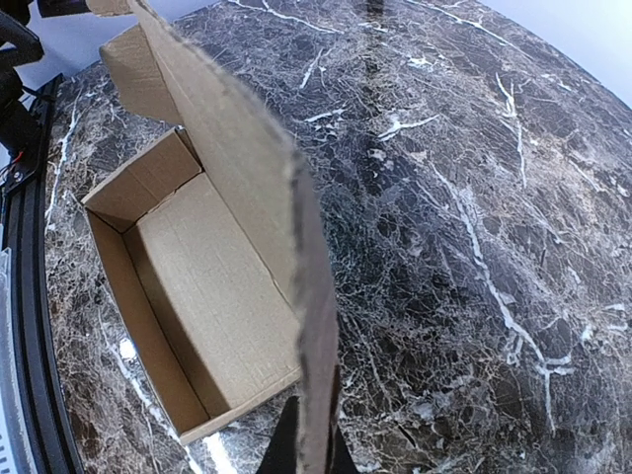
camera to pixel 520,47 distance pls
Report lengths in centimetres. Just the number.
34.8
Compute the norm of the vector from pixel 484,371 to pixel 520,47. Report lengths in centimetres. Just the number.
42.1
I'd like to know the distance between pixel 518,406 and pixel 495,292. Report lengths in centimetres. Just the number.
8.1
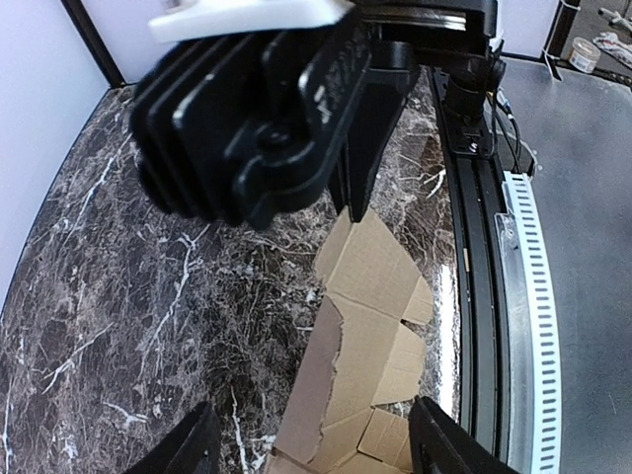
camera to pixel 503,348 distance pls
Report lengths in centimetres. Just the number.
31.5
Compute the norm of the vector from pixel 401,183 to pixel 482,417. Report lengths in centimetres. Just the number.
30.1
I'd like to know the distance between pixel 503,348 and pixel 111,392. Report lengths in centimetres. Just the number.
46.4
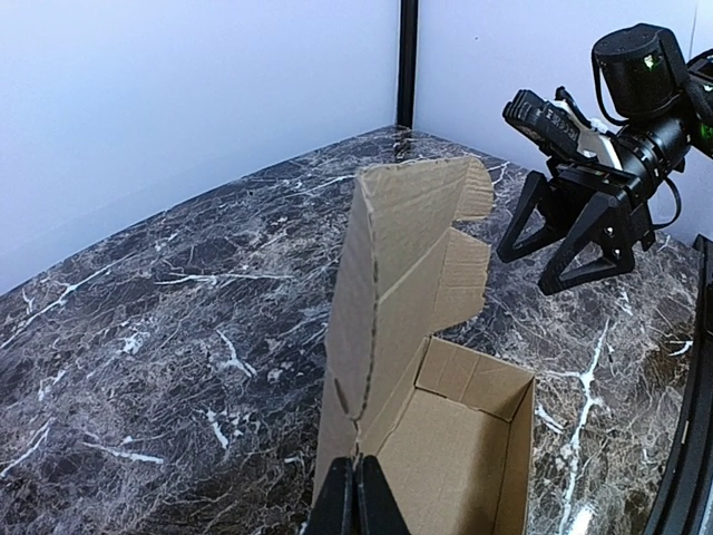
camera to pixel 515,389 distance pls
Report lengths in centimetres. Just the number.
26.8
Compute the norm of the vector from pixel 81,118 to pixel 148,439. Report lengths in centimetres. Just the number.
44.4
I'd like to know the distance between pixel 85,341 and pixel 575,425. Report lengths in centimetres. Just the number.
49.0
